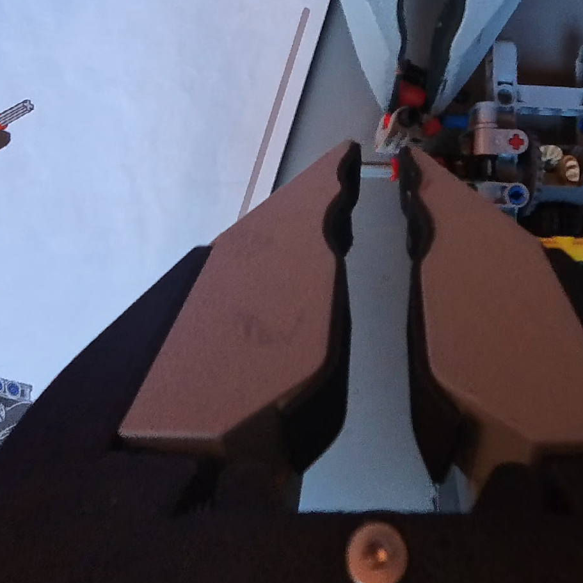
Operator: the depth at the thin grey axle located at 375,172? Measure in m. Round it.
Robot: about 0.15m
Operator: Report the depth value at the open instruction booklet located at 100,48. Measure in m. Round it.
Robot: about 0.16m
Operator: depth from camera for the surface at 125,61
Measure in m. Round it.
Robot: about 0.16m
Operator: Which of the surface at 491,388 and the surface at 208,31 is the camera farther from?
Robot: the surface at 208,31
Operator: I need to know: is the surface at 542,196 nearer the camera than the surface at 415,288 is? Write 1 for yes and 0 for no.
Robot: 0
